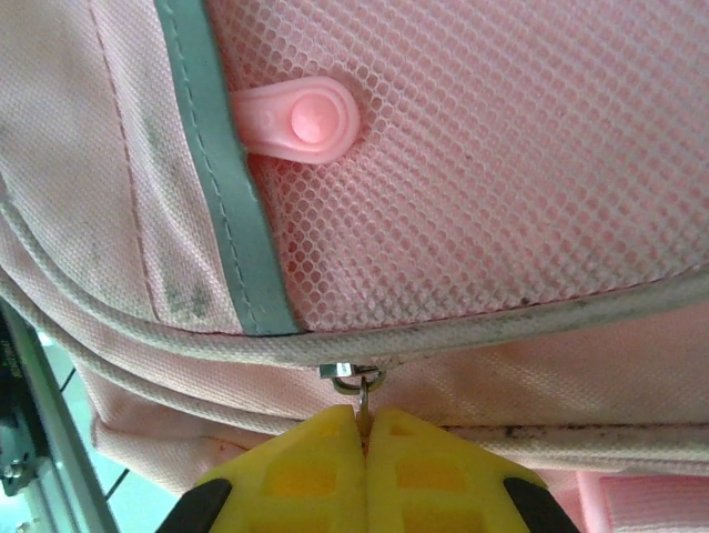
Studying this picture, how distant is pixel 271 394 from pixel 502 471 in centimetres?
5.7

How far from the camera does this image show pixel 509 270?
0.077m

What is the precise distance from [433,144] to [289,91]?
27mm

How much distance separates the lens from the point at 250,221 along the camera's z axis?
83 millimetres

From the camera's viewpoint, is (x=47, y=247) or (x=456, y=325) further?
(x=47, y=247)

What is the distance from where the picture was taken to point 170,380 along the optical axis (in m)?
0.104

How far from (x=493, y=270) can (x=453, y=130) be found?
0.025 meters

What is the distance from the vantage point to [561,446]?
0.273ft

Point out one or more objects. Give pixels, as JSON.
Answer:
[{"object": "small metal zip ring", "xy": [363, 385]}, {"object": "grey strip", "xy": [222, 167]}]

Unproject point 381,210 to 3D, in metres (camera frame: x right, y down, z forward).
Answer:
(0.005, -0.010, 0.079)

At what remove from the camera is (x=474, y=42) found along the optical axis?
0.232 feet

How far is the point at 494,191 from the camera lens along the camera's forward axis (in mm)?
75

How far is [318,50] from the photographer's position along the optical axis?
0.076m

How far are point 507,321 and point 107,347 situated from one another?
9.2cm

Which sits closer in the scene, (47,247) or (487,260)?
(487,260)

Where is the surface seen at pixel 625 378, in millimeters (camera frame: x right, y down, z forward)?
(51, 21, 81)

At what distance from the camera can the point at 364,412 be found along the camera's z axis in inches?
3.39
